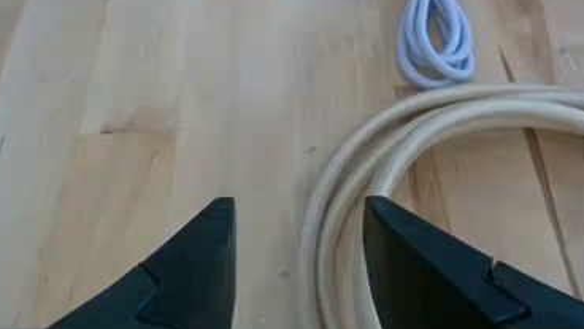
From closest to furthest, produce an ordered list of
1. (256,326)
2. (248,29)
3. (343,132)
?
(256,326) < (343,132) < (248,29)

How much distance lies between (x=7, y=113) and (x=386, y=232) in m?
0.19

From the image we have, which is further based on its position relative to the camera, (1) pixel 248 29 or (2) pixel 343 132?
(1) pixel 248 29

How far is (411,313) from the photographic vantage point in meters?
0.09

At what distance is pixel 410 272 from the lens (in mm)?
90

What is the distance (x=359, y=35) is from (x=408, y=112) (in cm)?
4.8

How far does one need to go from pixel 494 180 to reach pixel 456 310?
0.12 meters

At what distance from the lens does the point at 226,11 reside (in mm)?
234

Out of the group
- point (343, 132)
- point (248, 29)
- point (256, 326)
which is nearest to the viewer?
point (256, 326)

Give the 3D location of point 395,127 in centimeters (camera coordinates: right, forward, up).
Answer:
(3.8, 19.4, 1.4)

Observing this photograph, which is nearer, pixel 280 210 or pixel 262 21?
pixel 280 210

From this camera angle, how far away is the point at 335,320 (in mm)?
162

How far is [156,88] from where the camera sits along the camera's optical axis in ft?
0.71

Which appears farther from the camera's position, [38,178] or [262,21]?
[262,21]

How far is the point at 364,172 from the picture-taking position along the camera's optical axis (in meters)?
0.18

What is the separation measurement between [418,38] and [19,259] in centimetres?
17.4

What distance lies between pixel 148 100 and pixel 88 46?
0.05 meters

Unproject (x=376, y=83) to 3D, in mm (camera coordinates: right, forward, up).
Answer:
(33, 207, 32)

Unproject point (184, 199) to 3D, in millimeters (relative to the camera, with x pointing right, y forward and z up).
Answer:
(-40, 191, -13)

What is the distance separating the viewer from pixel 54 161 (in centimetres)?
20.4

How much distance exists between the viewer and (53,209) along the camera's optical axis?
0.19m

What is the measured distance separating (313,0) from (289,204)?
0.10 metres

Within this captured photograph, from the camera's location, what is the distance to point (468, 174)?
185 mm
